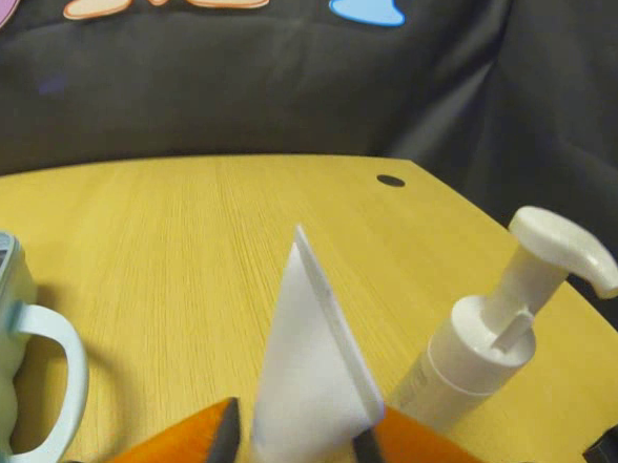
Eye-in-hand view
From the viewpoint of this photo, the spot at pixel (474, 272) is 36.0 centimeters away.
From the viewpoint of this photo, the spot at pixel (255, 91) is 58.6 centimeters away.
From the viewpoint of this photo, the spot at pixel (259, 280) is 29.8 centimeters away.
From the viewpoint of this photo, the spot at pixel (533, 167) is 71.0 centimeters away.
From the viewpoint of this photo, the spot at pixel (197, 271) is 29.8 centimeters away.
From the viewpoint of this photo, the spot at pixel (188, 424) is 9.7 centimeters away.
